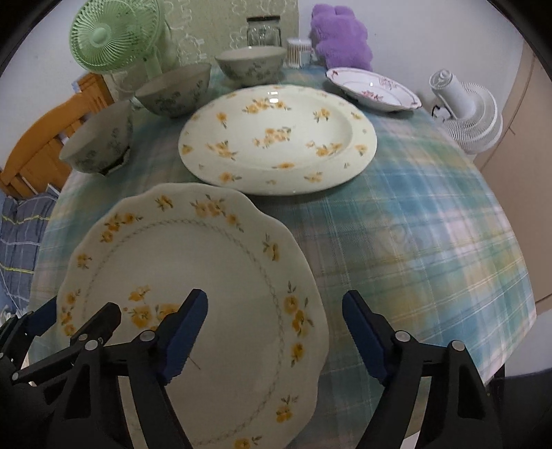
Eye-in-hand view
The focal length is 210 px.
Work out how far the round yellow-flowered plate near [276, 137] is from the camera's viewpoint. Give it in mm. 220 millimeters.
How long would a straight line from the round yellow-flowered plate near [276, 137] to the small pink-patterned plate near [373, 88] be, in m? 0.275 meters.
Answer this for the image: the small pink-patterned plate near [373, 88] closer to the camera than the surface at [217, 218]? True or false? False.
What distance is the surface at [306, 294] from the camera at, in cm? 11.1 centimeters.
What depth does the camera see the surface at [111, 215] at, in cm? 14.3 centimeters.
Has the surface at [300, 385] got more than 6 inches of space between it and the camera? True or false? False.
